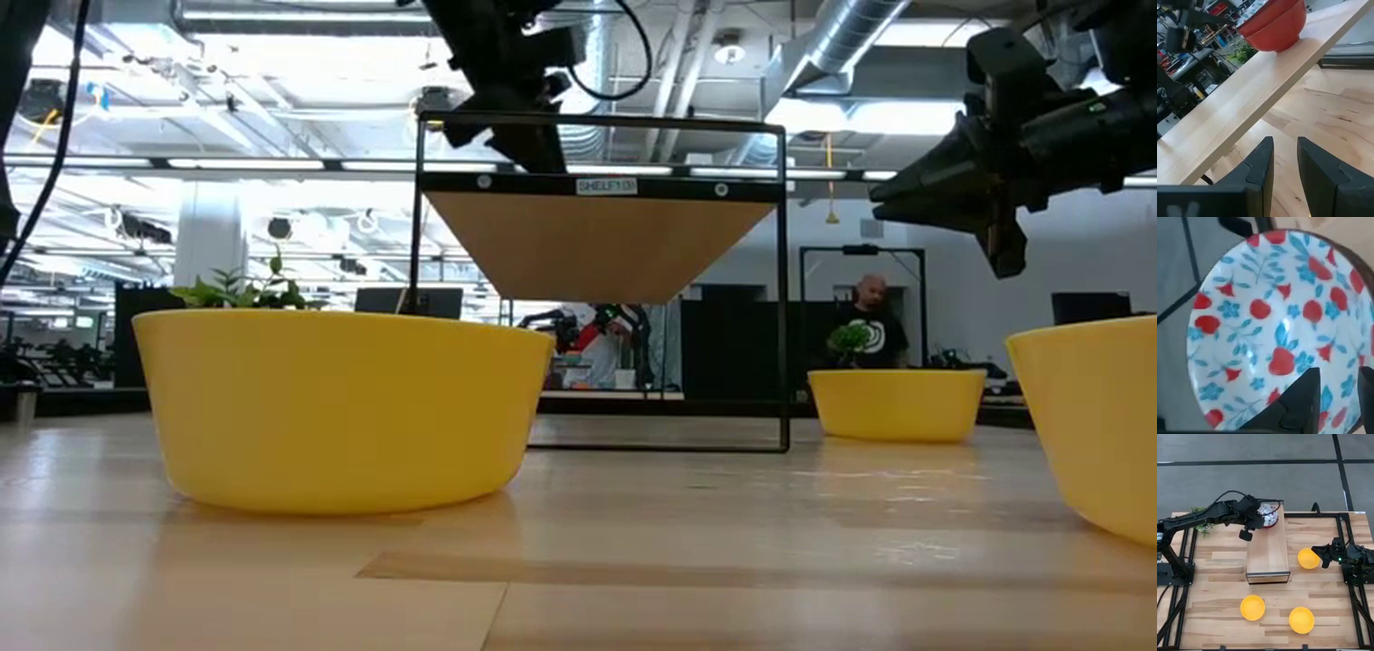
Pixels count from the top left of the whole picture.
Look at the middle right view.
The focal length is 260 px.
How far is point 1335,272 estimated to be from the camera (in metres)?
0.130

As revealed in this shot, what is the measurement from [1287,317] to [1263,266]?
1.43 inches

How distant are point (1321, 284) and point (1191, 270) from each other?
7.491ft

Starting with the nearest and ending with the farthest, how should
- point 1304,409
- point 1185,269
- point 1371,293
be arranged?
point 1304,409 < point 1371,293 < point 1185,269

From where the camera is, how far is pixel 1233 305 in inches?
6.89

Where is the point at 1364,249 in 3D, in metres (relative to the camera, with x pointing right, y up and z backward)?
(0.073, 0.057, -0.183)

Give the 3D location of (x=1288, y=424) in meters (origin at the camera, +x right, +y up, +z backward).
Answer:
(0.005, -0.023, -0.059)

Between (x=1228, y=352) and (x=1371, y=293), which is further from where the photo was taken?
(x=1228, y=352)

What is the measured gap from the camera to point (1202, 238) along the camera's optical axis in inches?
87.02

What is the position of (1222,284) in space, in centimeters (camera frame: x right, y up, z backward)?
(-2.5, 2.5, -16.7)

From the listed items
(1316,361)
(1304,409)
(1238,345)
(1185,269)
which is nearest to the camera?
(1304,409)

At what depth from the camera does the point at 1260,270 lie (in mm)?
160

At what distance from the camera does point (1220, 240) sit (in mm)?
2040

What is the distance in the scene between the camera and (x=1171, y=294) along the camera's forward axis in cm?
252.8

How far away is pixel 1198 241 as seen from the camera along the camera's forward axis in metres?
2.246

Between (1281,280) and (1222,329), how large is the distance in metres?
0.051

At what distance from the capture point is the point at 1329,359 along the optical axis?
153 millimetres

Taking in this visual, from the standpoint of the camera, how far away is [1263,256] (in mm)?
150

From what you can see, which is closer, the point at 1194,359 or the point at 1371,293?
the point at 1371,293

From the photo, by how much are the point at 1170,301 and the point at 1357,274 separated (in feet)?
8.470

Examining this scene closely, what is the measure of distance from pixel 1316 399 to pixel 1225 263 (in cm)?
10.7

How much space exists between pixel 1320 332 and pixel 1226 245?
1940 millimetres

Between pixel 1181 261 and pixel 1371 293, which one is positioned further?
pixel 1181 261
